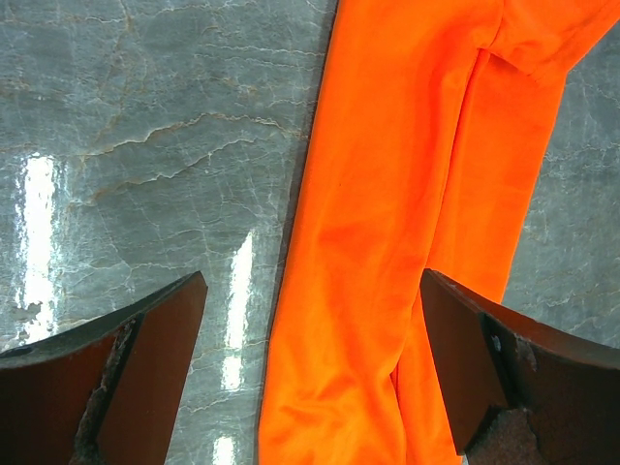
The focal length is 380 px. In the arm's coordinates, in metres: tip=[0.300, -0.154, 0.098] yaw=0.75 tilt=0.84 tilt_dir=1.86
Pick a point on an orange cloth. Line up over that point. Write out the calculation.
Orange cloth: pixel (442, 89)
Going straight down, the gripper lands at: (247, 245)
Gap right in the image ~ 0.124 m
Gap up in the image ~ 0.096 m
Image right, in the arm's axes = (cos(yaw), sin(yaw)) = (cos(0.75), sin(0.75)) = (0.732, 0.682)
Image up, in the arm's axes = (-sin(yaw), cos(yaw)) = (-0.682, 0.732)
Move = gap right * image right + gap up * image up = 0.124 * (0.732, 0.682) + 0.096 * (-0.682, 0.732) = (0.025, 0.155) m
Goal = tip + move = (0.300, -0.154) + (0.025, 0.155) = (0.325, 0.001) m
Length of the move = sqrt(0.025**2 + 0.155**2) = 0.157 m
Lined up to begin with (within 0.02 m)? 0.157 >= 0.02, so no
